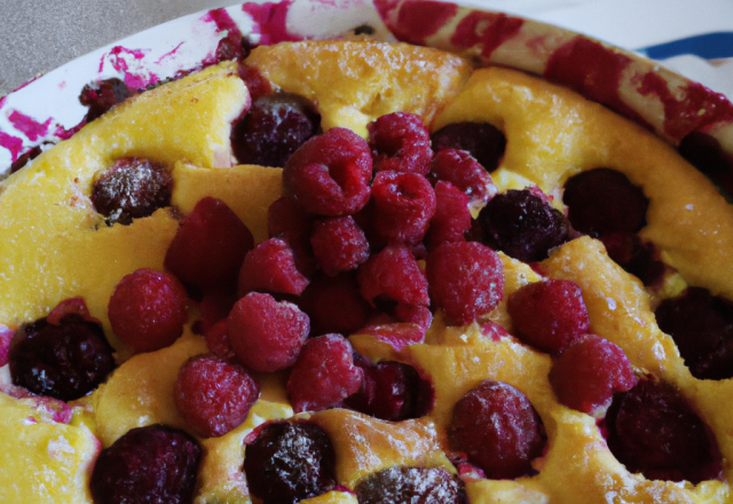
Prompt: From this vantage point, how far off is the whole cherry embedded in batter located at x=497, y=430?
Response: About 170 mm from the camera.

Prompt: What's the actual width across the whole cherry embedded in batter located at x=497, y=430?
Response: 20 mm, roughly.

